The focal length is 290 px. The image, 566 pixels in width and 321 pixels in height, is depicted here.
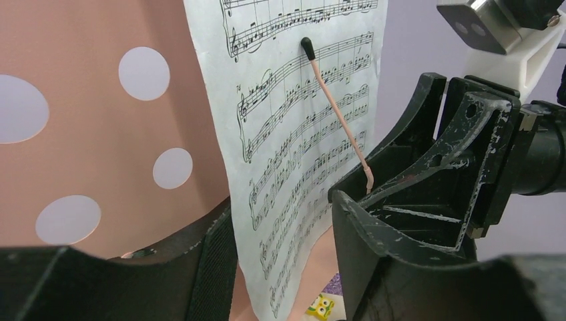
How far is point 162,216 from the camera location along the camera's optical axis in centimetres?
13.1

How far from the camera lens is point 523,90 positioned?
162mm

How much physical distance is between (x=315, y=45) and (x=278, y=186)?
0.299 ft

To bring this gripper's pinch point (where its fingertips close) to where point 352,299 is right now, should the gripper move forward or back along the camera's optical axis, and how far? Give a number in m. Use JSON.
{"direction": "back", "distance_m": 0.048}

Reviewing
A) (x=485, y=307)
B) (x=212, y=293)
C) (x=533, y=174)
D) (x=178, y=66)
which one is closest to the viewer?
(x=485, y=307)

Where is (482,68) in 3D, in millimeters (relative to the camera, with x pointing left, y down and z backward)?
(-125, -59, -183)

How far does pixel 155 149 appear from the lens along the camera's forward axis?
0.12 m

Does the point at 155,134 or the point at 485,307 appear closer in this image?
the point at 485,307

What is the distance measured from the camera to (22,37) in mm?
77

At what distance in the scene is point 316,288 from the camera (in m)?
0.24

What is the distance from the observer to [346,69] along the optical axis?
0.737 ft

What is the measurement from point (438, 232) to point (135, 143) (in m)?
0.19

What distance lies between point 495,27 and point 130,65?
0.18m

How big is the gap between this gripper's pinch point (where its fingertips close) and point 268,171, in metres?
0.02

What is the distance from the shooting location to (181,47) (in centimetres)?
11.3

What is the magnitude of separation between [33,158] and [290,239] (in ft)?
0.53

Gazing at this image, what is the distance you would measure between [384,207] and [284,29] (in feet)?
0.41

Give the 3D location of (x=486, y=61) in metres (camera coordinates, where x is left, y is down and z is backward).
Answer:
(-0.124, -0.062, -0.178)

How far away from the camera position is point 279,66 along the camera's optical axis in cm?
15.2

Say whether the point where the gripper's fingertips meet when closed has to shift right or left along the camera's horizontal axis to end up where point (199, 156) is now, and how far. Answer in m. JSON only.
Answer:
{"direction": "left", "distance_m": 0.042}

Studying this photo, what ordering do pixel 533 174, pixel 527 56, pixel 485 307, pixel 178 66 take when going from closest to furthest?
pixel 485 307 < pixel 178 66 < pixel 527 56 < pixel 533 174

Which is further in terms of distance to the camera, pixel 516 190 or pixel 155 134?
pixel 516 190

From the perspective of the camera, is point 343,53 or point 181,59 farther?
point 343,53

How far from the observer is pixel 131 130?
10.7 centimetres

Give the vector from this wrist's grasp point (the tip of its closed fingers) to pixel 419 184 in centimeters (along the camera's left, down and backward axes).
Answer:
(-8.4, -0.4, -3.4)

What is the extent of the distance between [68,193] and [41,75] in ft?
0.13

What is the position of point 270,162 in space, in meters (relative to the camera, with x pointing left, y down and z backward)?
(0.010, 0.001, -0.165)
